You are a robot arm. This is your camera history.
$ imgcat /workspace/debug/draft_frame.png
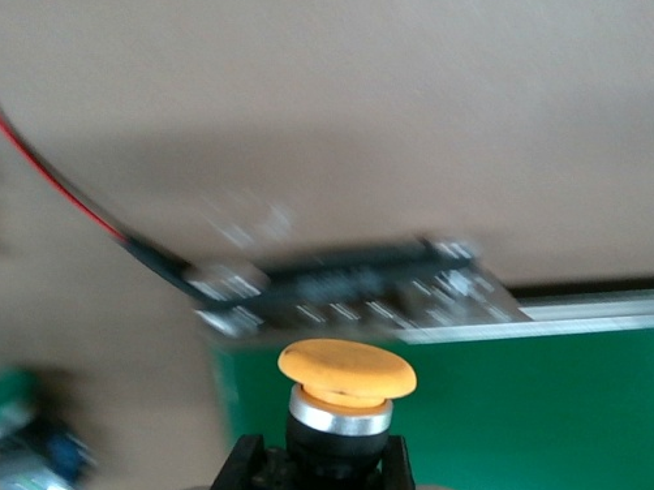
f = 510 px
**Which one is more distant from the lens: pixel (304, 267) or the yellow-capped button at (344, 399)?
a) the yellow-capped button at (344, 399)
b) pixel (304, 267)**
b

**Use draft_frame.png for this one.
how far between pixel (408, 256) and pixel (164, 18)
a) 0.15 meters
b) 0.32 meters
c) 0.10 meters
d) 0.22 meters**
a

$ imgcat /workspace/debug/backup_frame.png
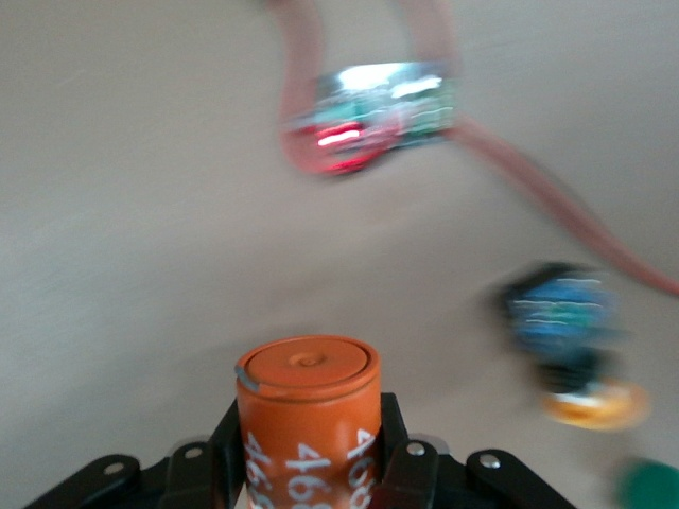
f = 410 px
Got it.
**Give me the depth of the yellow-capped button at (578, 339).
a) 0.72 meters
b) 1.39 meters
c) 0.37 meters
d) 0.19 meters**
d

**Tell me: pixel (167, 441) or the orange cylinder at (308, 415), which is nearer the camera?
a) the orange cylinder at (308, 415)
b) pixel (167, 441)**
a

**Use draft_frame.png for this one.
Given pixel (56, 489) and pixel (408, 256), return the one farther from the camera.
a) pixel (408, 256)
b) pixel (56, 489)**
b

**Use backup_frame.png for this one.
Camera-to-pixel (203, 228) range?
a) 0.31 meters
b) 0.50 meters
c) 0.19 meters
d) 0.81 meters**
c

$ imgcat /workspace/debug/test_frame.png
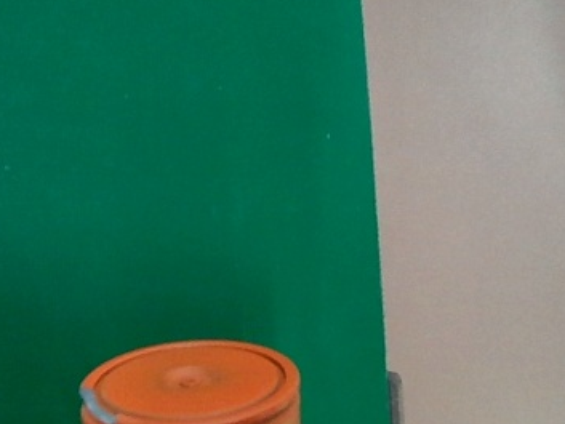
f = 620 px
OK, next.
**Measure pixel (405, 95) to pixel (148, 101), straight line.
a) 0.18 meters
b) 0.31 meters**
a

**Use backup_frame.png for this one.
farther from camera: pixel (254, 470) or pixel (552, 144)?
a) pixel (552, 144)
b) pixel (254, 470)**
a

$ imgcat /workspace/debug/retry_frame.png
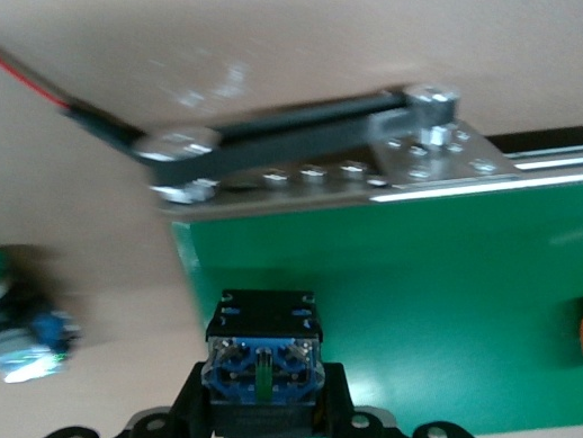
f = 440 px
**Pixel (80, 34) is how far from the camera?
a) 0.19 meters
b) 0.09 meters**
a

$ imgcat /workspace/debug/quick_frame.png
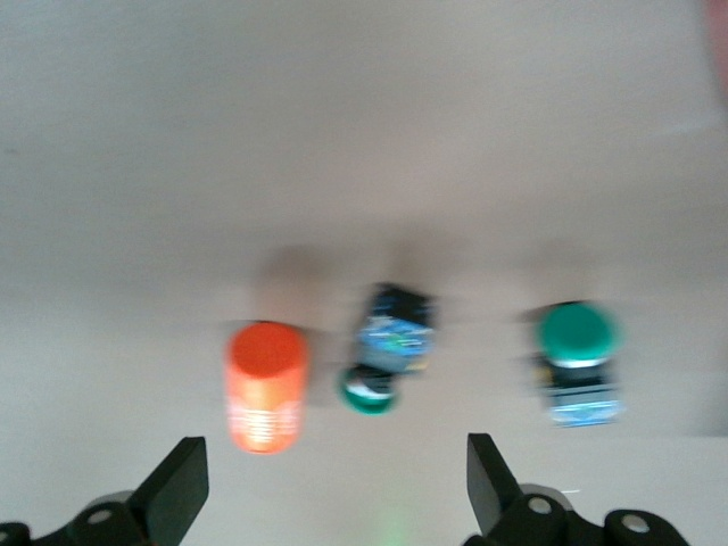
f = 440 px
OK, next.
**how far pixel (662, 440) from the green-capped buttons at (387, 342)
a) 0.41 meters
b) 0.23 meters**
b

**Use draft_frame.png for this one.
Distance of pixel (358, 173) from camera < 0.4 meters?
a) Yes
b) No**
a

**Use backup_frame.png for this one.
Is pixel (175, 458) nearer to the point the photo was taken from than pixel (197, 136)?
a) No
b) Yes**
b

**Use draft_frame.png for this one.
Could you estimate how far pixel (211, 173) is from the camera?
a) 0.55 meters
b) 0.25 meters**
b

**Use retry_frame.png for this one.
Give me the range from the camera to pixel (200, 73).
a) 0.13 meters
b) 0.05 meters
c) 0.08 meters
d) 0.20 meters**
d

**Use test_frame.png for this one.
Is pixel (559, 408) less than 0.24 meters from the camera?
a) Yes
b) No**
b

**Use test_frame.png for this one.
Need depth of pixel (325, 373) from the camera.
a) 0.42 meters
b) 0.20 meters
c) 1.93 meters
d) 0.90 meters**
b

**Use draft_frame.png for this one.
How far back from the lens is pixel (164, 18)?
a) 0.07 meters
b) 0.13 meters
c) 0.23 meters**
c

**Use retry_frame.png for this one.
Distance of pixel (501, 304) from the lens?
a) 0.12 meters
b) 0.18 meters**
b

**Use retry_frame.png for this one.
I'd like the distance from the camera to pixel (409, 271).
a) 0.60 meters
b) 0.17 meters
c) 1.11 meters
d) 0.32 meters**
b

